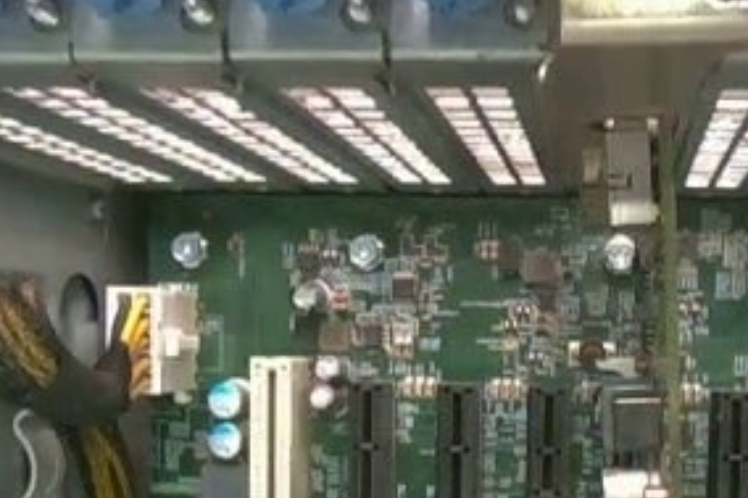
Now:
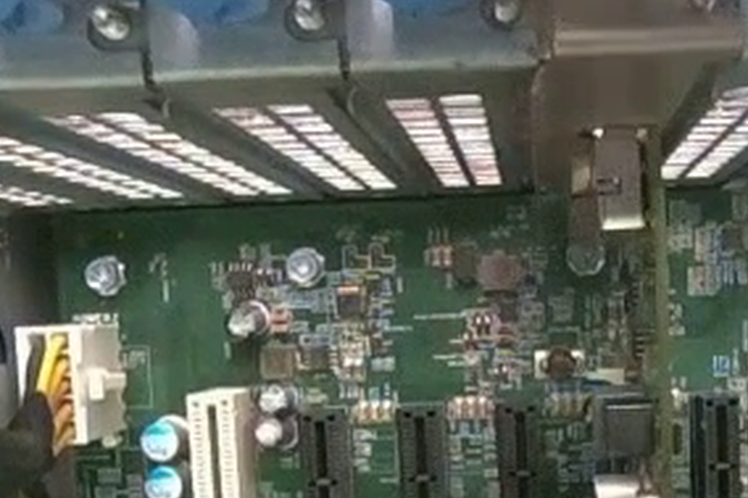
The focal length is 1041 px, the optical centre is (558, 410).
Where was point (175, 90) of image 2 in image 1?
[247, 68]
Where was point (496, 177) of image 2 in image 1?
[539, 177]
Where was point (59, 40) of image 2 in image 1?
[157, 21]
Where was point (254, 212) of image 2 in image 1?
[324, 200]
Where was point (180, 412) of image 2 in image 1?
[244, 374]
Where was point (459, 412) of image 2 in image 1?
[495, 392]
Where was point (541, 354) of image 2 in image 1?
[574, 344]
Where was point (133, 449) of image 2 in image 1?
[201, 407]
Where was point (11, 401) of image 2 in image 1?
[98, 349]
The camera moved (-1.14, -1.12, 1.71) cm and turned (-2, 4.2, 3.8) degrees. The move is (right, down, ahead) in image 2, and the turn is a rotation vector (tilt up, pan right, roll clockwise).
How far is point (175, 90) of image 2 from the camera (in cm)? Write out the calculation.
Match in image 1: (247, 68)
Lens distortion: small
Corrected for the turn = (247, 68) rotated by (2, -4.2, -3.8) degrees = (133, 43)
Disparity in y = 43 − 90 = -47 px
Pixels from centre = 43 − 410 = -367 px
Depth = (focal length × move down − pixels from centre × move ahead) / disparity = (1041 × (-1.12) − (-367) × 1.71) / (-47) = (-1165.92 − (-627.57)) / (-47) = -538.35 / (-47) = 11.5 cm
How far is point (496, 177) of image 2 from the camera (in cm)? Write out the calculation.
Match in image 1: (539, 177)
Lens distortion: small
Corrected for the turn = (539, 177) rotated by (2, -4.2, -3.8) degrees = (445, 142)
Disparity in x = 445 − 496 = -51 px
Pixels from centre = 445 − 558 = -113 px
Depth = (focal length × move right − pixels from centre × move ahead) / disparity = (1041 × (-1.14) − (-113) × 1.71) / (-51) = (-1186.74 − (-193.23)) / (-51) = -993.51 / (-51) = 19.5 cm
